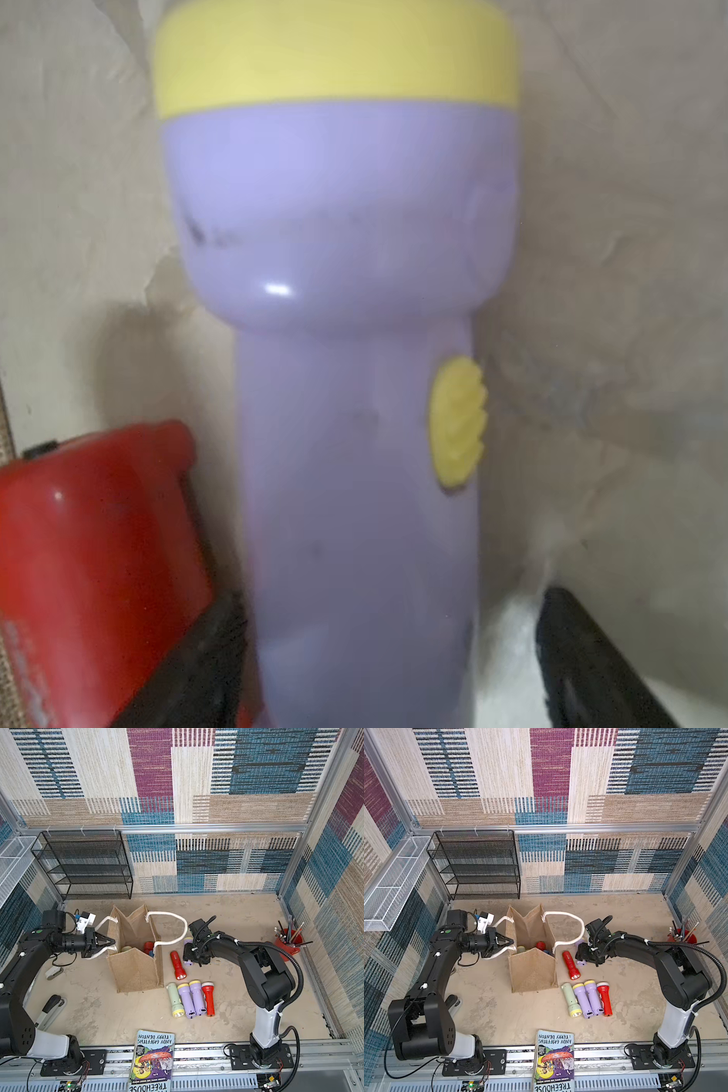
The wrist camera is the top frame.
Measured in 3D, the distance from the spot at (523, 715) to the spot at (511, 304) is 0.077 meters.
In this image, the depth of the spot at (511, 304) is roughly 0.088 meters.
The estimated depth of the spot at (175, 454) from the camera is 0.119 meters.
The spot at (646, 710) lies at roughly 0.068 meters from the camera.
